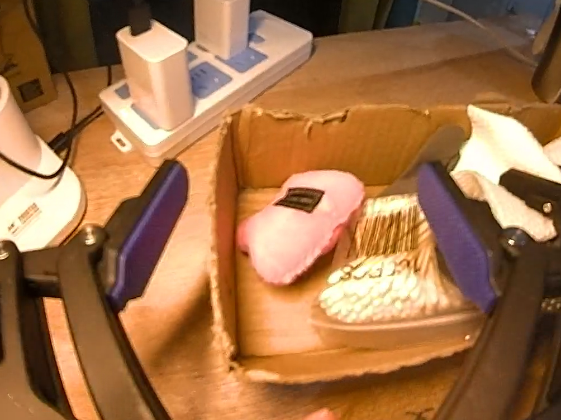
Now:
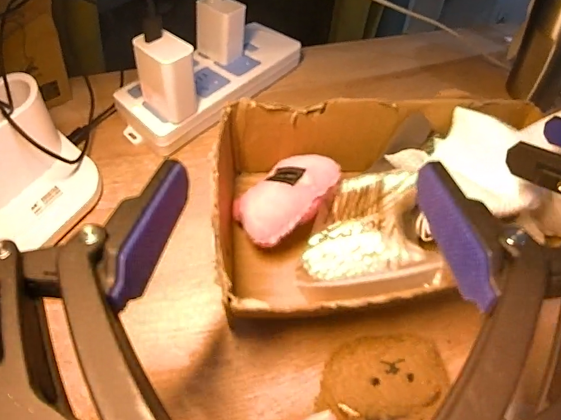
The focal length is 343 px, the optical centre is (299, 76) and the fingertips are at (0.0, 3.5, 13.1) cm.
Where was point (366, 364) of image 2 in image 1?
[389, 417]
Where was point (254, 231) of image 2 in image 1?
[264, 269]
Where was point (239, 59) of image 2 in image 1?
[243, 52]
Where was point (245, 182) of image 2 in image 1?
[250, 200]
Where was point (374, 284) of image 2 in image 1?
[404, 331]
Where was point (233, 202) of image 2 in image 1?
[236, 227]
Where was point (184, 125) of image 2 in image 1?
[177, 132]
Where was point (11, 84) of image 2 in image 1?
out of view
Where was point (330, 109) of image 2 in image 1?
[352, 117]
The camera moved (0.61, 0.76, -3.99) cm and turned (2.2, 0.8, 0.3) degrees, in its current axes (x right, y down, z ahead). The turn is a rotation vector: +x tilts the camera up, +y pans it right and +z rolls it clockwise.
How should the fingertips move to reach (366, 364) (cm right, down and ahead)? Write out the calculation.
Same point in image 1: (389, 417)
Lens distortion: too large to triangulate
Depth by eye ≈ 12.1 cm
Right of the camera ≈ 3.2 cm
Down from the camera ≈ 14.1 cm
Offset = (right, down, depth) − fingertips = (3.2, 14.1, 12.1) − (0.0, 3.5, 13.1) = (3.2, 10.6, -1.0) cm
Is that point where the fingertips would close? no
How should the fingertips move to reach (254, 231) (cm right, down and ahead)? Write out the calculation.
Same point in image 1: (264, 269)
Lens distortion: too large to triangulate
Depth by eye ≈ 17.7 cm
Right of the camera ≈ -2.5 cm
Down from the camera ≈ 8.7 cm
Offset = (right, down, depth) − fingertips = (-2.5, 8.7, 17.7) − (0.0, 3.5, 13.1) = (-2.5, 5.2, 4.6) cm
Is that point where the fingertips would close? no
